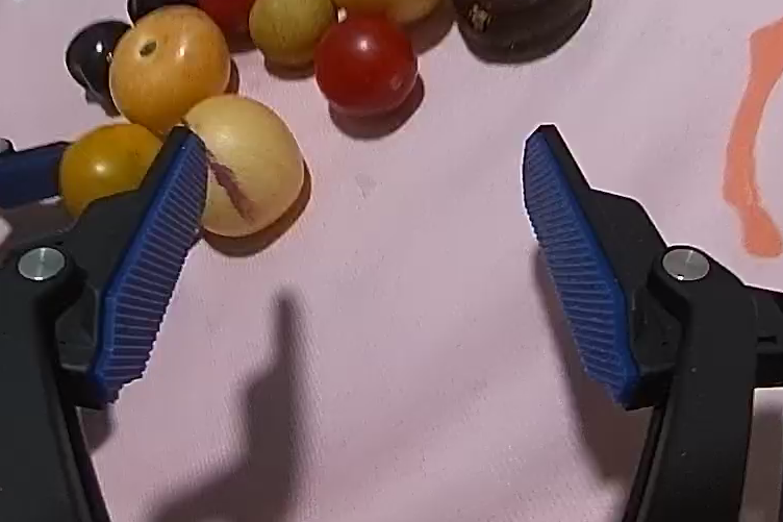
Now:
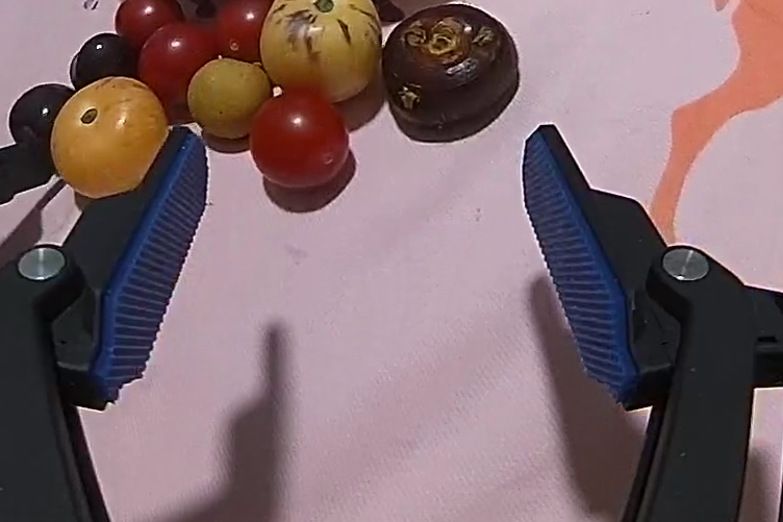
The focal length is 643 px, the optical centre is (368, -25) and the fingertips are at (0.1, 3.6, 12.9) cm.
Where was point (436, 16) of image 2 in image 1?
out of view
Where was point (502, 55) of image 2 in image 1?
out of view
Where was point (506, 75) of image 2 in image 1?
out of view
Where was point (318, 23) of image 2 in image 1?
out of view
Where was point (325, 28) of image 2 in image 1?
out of view
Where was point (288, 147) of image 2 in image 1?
[355, 73]
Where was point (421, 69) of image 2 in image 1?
out of view
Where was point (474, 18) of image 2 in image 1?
out of view
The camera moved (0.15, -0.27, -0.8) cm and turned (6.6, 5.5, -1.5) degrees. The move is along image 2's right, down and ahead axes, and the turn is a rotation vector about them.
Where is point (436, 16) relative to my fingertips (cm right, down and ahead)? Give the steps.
Match in image 1: out of view, so can't triangulate
Estimated depth ≈ 20.2 cm
Right of the camera = (x − centre x) × depth / focal length = (436 − 368) × 20.2 / 643 = 2.1 cm
Down from the camera = (y − centre y) × depth / focal length = (16 − (-25)) × 20.2 / 643 = 1.3 cm
Offset = (right, down, depth) − fingertips = (2.1, 1.3, 20.2) − (0.1, 3.6, 12.9) = (2.0, -2.3, 7.3) cm
Between the fingers? no
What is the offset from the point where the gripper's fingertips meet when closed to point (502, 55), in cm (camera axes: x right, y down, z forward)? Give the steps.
Match in image 1: out of view, so can't triangulate
Estimated depth ≈ 18.6 cm
Right of the camera ≈ 4.0 cm
Down from the camera ≈ 2.4 cm
Offset = (right, down, depth) − fingertips = (4.0, 2.4, 18.6) − (0.1, 3.6, 12.9) = (3.9, -1.2, 5.7) cm
Between the fingers? no
